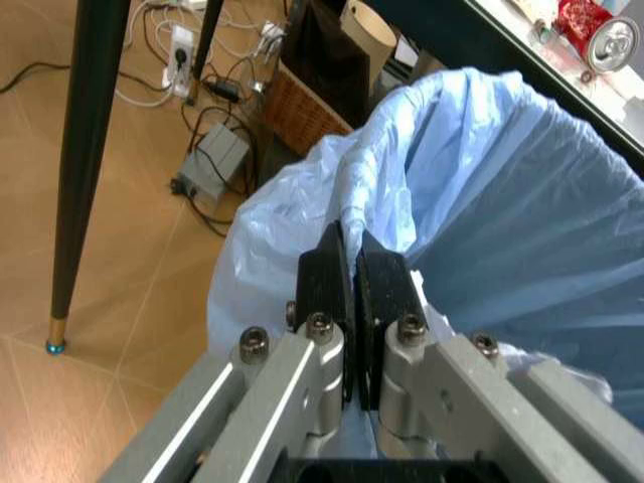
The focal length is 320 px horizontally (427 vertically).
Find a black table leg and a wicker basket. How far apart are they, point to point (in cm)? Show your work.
Black table leg: at (82, 165), depth ≈ 44.5 cm
Wicker basket: at (300, 118), depth ≈ 106.4 cm
Gap in the image plane ≈ 35.3 cm
Depth gap = 106.4 − 44.5 = 61.9 cm
Distance = √(gap in the image plane² + depth gap²) = √(35.3² + 61.9²) = 71.3 cm
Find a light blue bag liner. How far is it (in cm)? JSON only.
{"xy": [499, 193], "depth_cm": 20.9}
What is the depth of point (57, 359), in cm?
66.2
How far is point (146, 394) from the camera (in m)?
0.706
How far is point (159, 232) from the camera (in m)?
0.899
